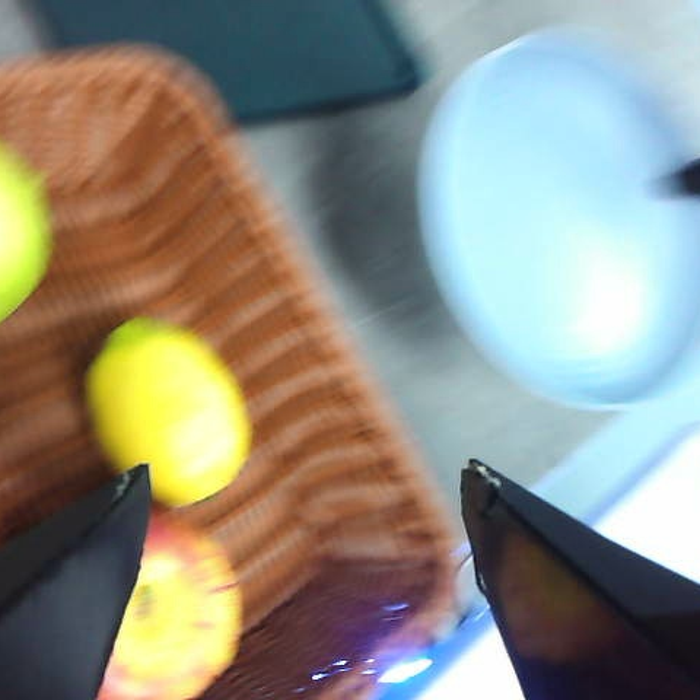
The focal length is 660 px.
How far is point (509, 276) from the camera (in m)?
0.404
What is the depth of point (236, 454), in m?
0.282
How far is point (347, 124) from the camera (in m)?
0.453
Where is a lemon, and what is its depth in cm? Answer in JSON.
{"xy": [166, 401], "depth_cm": 26.1}
